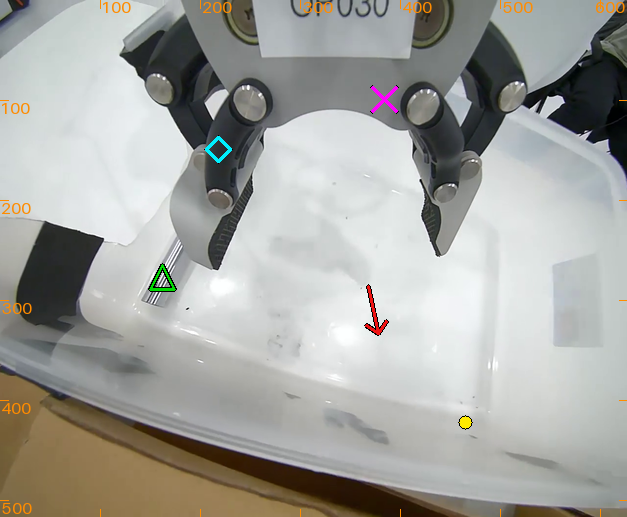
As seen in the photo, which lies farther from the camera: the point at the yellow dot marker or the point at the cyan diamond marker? The point at the yellow dot marker.
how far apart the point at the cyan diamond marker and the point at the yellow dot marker Roughly 0.227 m.
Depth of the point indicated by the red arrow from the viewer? Roughly 0.179 m.
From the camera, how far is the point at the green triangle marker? Roughly 0.160 m.
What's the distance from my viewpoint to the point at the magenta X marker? Roughly 0.059 m.
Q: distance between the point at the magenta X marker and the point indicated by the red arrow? Roughly 0.155 m.
